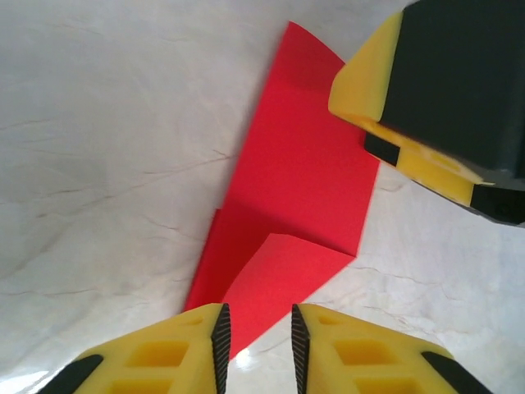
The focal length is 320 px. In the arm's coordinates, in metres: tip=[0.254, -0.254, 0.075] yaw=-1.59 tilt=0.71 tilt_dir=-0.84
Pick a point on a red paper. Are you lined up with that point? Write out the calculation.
Red paper: at (303, 178)
Where the gripper would land, going straight down: (191, 279)
Offset right in the picture ~ 0.061 m
Offset up in the picture ~ 0.045 m
Picture right, in the arm's axes = (cos(yaw), sin(yaw)) = (cos(-1.59), sin(-1.59)) = (-0.019, -1.000)
Picture up, in the arm's axes = (-sin(yaw), cos(yaw)) = (1.000, -0.019)
Move = offset right * picture right + offset up * picture up = 0.061 * (-0.019, -1.000) + 0.045 * (1.000, -0.019) = (0.044, -0.062) m
Goal = tip + move = (0.254, -0.254) + (0.044, -0.062) = (0.298, -0.316) m
Length of the move = sqrt(0.044**2 + (-0.062)**2) = 0.076 m
Lined up (within 0.02 m)? 0.076 >= 0.02, so no
